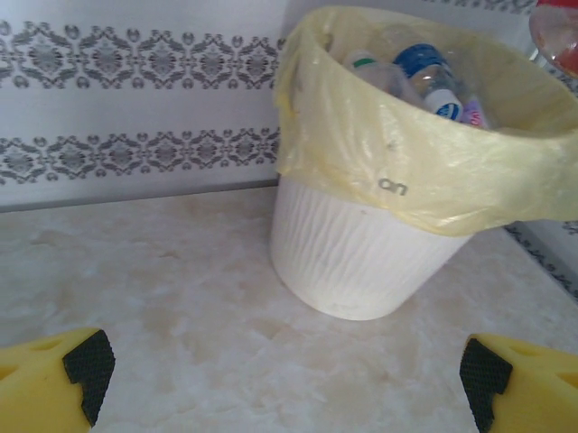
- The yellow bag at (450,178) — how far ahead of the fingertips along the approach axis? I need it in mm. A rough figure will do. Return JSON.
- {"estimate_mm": 177}
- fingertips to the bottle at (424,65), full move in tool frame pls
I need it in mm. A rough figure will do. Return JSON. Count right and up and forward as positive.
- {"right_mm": 134, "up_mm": 56, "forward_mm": 304}
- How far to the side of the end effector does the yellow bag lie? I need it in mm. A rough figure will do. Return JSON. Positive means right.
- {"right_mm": 120}
